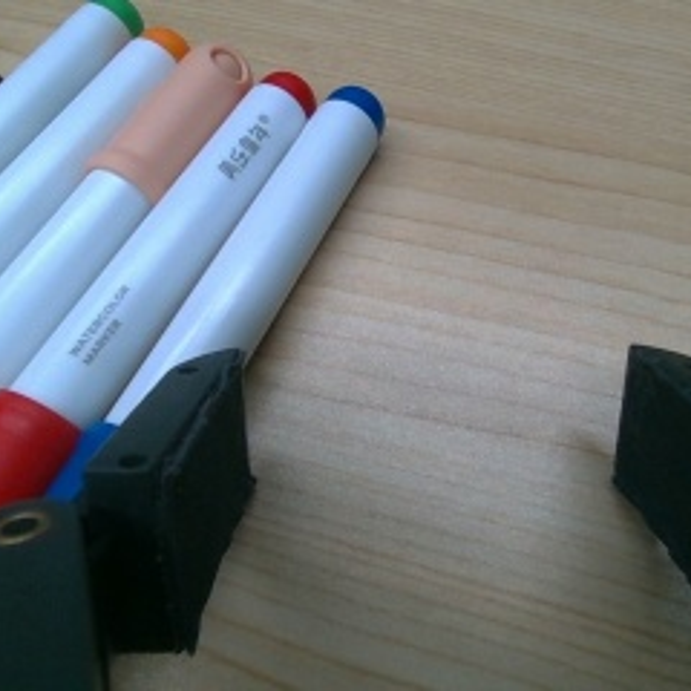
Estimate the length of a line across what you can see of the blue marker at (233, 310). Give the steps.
Real span ≈ 1.4 cm
Edges: (197, 285), (263, 332)
Span in pixels = √((263 - 197)² + (332 - 285)²) = 81 px
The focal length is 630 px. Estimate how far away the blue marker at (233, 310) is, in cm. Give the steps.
Depth = focal length · real span / span in pixels = 630 · 1.4 / 81 = 10.9 cm
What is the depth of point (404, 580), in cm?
9.7
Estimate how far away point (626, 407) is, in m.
0.088
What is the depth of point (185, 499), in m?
0.067
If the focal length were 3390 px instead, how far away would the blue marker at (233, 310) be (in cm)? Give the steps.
Depth = focal length · real span / span in pixels = 3390 · 1.4 / 81 = 58.6 cm
